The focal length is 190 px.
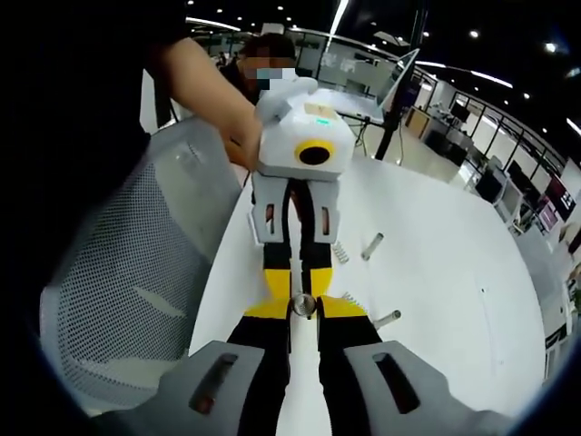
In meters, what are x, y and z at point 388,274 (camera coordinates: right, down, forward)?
(0.154, 0.102, 0.291)

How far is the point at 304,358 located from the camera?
0.606 ft

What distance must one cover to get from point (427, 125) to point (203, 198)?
17.768 feet

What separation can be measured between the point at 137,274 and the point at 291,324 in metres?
0.196

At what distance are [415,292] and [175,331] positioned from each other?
37.4 centimetres

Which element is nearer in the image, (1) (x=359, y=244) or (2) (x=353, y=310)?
(2) (x=353, y=310)

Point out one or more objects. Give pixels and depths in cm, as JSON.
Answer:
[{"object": "spring", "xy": [301, 304], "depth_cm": 12.0}]

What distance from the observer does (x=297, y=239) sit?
31.5 cm

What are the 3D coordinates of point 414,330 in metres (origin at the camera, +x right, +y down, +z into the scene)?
(0.180, 0.180, 0.219)

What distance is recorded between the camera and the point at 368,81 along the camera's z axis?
13.851ft

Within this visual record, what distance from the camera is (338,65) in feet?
13.580

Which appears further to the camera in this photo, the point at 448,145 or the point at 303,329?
the point at 448,145

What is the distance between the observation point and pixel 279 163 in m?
0.136

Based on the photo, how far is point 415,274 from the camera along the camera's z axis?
29.8cm

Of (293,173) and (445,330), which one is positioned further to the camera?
(445,330)

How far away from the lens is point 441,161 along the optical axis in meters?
3.574

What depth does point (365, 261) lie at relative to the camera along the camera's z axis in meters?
0.305

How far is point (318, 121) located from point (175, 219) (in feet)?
0.715
